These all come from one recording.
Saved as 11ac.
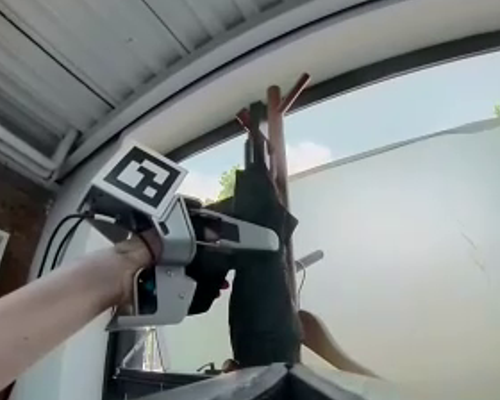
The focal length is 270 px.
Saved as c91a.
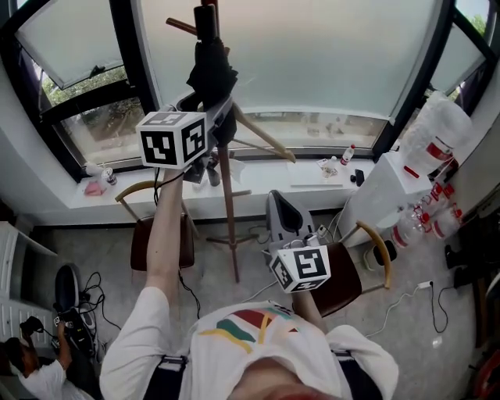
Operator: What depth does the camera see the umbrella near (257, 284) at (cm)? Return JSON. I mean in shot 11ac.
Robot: {"answer_cm": 26.5}
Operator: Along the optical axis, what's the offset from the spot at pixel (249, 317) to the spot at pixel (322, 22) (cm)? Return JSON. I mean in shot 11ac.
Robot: {"answer_cm": 96.2}
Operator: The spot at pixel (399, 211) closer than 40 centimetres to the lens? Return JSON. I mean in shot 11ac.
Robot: {"answer": false}
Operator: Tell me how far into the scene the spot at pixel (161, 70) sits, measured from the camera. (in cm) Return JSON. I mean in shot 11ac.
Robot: {"answer_cm": 174.3}
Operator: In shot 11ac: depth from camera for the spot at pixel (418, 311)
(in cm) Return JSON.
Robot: {"answer_cm": 70.5}
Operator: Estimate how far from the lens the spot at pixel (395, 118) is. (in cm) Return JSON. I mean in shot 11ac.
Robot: {"answer_cm": 113.5}
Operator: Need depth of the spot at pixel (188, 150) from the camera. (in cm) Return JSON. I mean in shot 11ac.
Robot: {"answer_cm": 187.8}
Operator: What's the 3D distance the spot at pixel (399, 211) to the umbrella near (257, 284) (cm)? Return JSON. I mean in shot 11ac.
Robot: {"answer_cm": 83.3}
